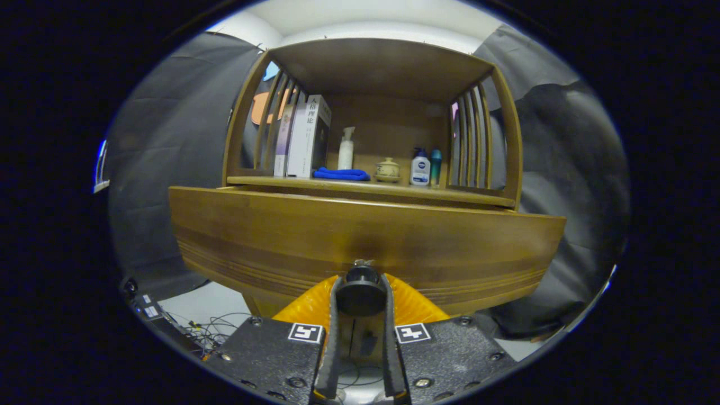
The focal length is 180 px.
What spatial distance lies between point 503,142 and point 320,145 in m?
0.963

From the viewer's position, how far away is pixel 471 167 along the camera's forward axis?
41.5 centimetres

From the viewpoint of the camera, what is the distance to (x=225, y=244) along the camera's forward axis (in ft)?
0.448

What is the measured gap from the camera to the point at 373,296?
3.92 inches

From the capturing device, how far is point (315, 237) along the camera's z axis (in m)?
0.132

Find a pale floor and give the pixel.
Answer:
(197, 306)

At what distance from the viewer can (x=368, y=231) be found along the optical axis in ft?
0.428

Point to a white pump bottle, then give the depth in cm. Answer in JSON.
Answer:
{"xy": [419, 168], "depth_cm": 54.5}

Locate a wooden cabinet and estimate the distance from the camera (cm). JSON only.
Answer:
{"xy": [372, 113], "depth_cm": 55.0}

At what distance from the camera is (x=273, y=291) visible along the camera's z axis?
14.2 cm

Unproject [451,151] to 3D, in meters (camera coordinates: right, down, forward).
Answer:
(0.292, -0.213, 0.538)

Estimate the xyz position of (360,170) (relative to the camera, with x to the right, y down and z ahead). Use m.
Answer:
(-0.012, -0.101, 0.448)

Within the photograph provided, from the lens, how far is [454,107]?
47.8 cm

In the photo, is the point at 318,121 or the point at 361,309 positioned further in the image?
the point at 318,121

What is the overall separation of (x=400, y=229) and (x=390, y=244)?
1.5cm

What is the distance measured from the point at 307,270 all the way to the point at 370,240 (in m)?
0.062

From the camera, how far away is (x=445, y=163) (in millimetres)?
566

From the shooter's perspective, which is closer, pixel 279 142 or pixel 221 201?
pixel 221 201

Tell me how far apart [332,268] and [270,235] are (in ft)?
0.195

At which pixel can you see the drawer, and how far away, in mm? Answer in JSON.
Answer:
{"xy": [365, 242], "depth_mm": 132}

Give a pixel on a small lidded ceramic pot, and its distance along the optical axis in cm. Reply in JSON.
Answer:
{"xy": [387, 169], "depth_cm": 50.7}

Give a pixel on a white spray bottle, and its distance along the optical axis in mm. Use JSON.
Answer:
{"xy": [346, 149], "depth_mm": 534}
